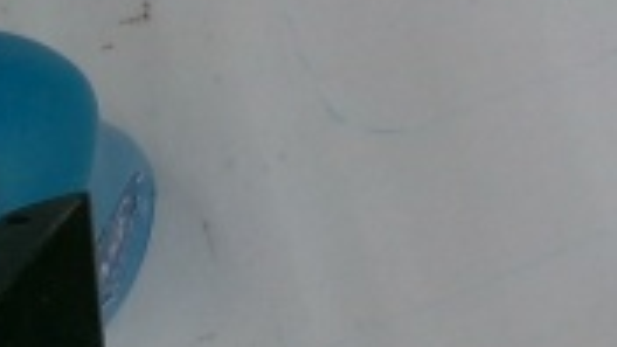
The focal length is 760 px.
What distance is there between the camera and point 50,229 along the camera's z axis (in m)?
0.09

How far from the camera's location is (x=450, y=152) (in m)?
0.33

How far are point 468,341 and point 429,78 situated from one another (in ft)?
0.37

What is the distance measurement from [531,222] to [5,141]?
238mm

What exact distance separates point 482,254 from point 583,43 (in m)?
0.11

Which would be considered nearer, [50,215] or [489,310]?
[50,215]

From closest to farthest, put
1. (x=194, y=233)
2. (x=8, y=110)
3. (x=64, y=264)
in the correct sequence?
(x=64, y=264) < (x=8, y=110) < (x=194, y=233)

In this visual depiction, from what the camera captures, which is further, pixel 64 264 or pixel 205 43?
pixel 205 43

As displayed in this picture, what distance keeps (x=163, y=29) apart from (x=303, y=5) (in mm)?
61

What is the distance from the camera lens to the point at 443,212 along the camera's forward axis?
323mm

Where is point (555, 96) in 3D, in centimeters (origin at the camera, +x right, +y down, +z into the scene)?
(10.8, -3.4, 33.7)

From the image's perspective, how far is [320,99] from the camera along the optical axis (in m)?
0.32

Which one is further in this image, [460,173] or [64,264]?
[460,173]

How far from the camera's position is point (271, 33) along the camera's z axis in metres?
0.33

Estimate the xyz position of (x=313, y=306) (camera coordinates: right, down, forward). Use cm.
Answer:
(0.2, 5.5, 31.2)

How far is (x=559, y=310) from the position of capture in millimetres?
323

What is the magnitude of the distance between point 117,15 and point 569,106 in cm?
19.9

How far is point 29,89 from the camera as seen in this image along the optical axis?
0.16 metres

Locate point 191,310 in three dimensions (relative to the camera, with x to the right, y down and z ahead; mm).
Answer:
(-47, 55, 306)

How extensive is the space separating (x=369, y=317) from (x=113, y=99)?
0.14 m

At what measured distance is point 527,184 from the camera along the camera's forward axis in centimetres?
33.0

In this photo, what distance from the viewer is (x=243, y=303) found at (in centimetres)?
30.9

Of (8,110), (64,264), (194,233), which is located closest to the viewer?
(64,264)
